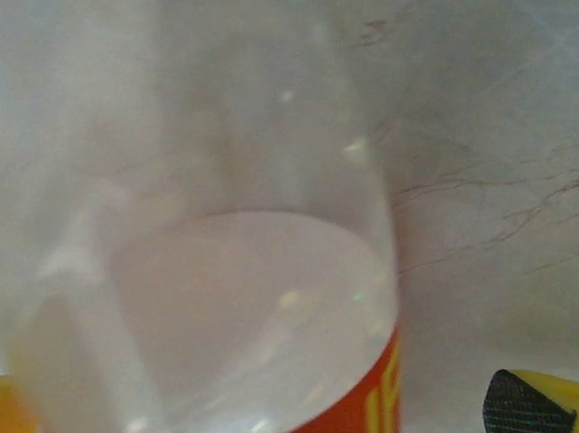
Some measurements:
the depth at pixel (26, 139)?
Its depth is about 9.7 centimetres.
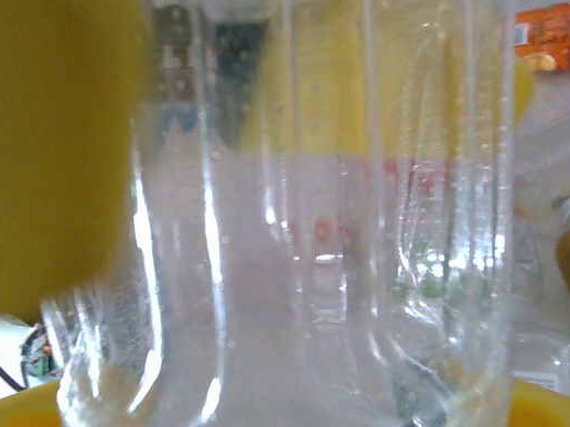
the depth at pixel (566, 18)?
Its depth is about 41.0 centimetres.
